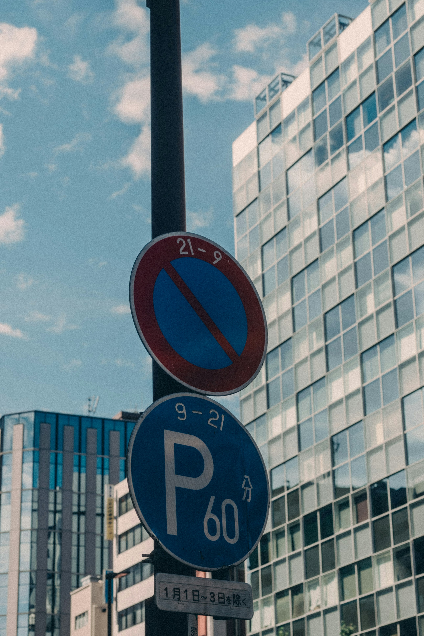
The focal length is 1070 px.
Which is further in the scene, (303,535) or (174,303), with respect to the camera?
(303,535)

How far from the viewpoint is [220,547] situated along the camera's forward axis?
159 inches

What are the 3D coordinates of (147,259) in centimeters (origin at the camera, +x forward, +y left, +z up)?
(435, 26, 24)

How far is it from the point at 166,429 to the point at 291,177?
57.7m

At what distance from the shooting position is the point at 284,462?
56.6 metres

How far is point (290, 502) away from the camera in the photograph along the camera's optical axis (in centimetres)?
5532

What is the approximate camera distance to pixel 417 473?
45985 mm

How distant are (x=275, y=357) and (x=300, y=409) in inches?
171

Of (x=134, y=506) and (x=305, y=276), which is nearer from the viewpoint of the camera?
(x=134, y=506)

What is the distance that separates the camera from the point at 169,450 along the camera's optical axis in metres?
4.03

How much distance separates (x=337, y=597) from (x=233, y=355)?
156ft

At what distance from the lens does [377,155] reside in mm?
52738

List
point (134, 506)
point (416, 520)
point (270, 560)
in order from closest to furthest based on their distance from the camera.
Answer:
point (134, 506)
point (416, 520)
point (270, 560)

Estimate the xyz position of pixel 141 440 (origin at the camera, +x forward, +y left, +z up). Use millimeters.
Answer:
(3948, 261, -453)

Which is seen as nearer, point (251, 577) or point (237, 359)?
point (237, 359)

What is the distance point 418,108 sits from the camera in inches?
1972

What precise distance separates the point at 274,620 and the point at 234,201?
2628 centimetres

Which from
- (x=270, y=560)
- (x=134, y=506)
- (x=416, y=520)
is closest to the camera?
(x=134, y=506)

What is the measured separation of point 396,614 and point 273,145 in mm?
29298

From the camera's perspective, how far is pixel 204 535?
4.02 meters

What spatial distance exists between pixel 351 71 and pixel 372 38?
2.13m

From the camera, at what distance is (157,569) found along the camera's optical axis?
158 inches

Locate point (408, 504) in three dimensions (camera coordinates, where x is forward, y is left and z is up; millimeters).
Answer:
(46100, -8428, -7991)
